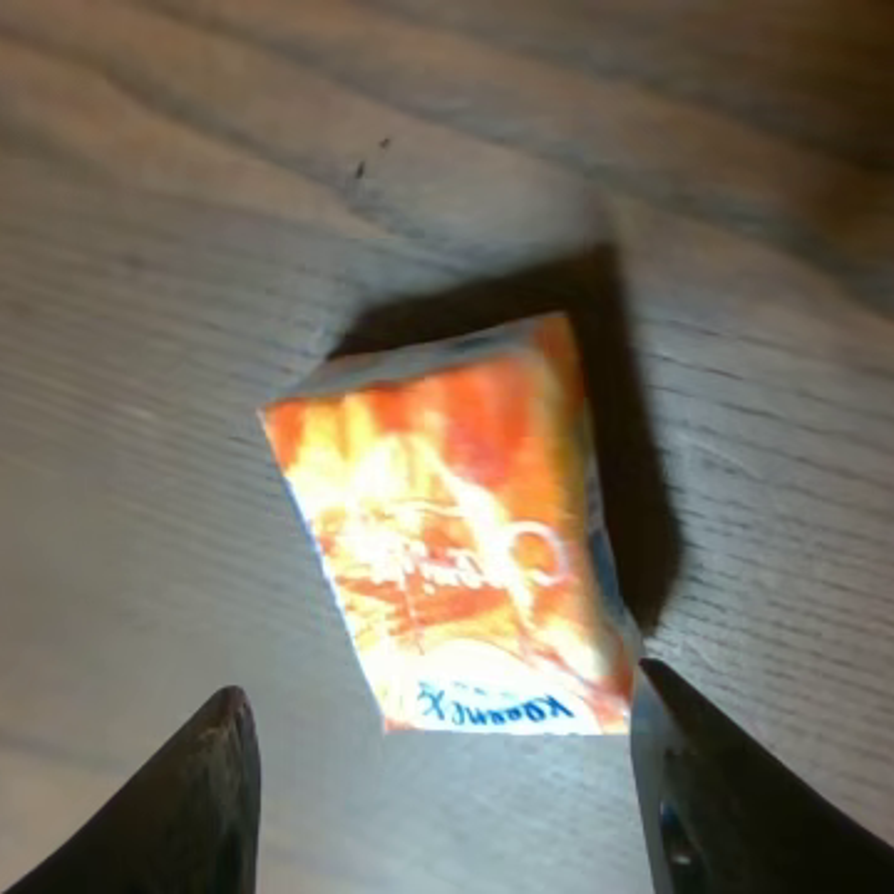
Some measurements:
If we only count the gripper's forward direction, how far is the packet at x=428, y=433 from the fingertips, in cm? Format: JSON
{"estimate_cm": 4.4}
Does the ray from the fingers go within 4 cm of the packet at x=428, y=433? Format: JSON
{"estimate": true}
